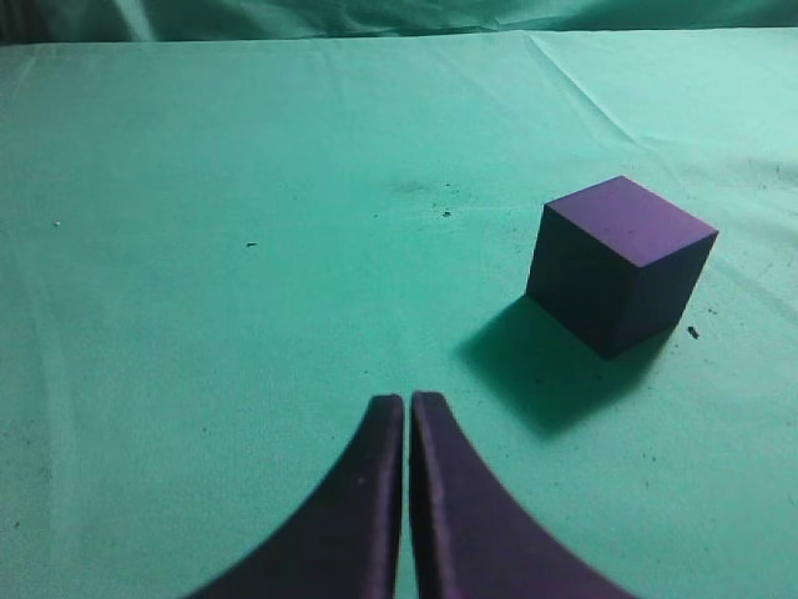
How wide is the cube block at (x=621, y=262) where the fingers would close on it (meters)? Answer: 0.085
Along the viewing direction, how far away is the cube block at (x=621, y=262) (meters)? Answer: 0.276
